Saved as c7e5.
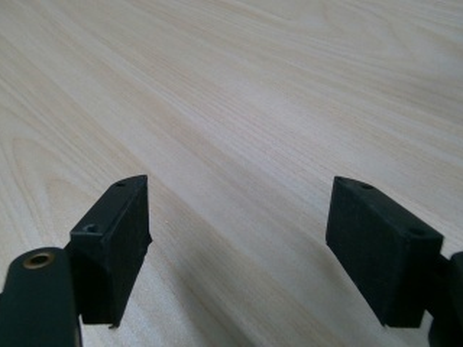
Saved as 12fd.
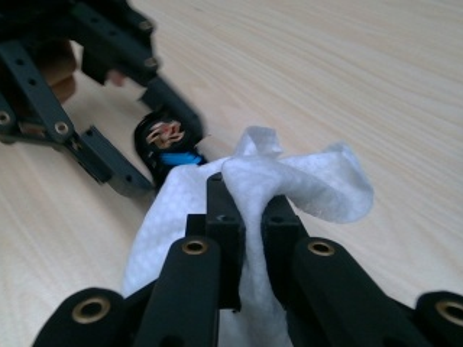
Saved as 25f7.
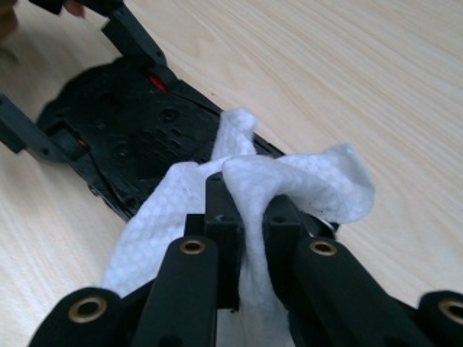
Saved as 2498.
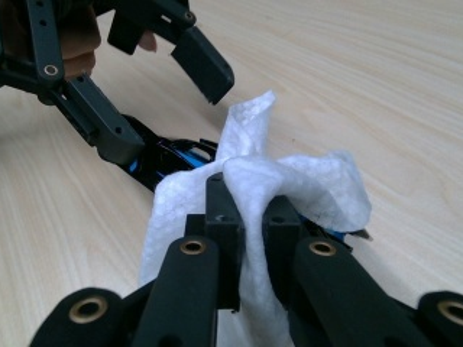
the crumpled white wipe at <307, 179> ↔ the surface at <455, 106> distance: 188 mm.
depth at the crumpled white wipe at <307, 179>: 98 mm.
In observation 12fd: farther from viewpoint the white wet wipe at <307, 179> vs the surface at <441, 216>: The surface at <441, 216>.
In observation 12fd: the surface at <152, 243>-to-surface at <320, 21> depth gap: 243 mm.
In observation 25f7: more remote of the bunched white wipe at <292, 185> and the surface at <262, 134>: The surface at <262, 134>.
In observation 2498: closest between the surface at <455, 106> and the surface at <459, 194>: The surface at <459, 194>.
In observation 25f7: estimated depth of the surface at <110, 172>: 134 mm.
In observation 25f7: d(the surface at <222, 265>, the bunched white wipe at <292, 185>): 30 mm.
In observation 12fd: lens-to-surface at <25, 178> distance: 212 mm.
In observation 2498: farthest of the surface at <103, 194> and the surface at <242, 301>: The surface at <103, 194>.
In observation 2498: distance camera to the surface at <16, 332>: 159 mm.
